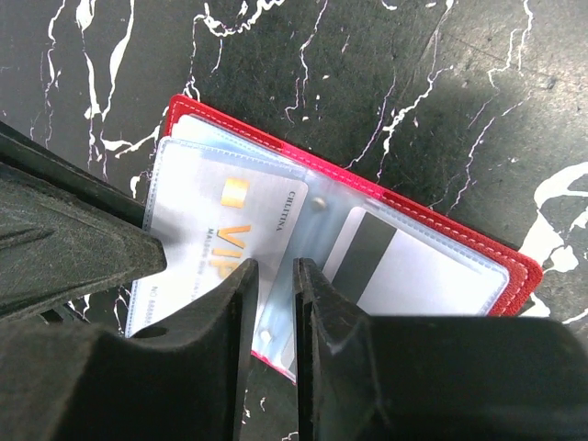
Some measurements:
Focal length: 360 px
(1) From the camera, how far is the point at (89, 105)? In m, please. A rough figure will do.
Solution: 0.19
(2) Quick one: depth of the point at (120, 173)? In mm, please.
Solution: 190
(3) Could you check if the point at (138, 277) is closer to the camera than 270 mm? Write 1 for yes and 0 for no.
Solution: 1
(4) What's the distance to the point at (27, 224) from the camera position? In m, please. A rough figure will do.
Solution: 0.10
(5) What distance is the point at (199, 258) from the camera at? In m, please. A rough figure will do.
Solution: 0.16
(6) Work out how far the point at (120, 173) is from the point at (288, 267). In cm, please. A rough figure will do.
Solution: 11
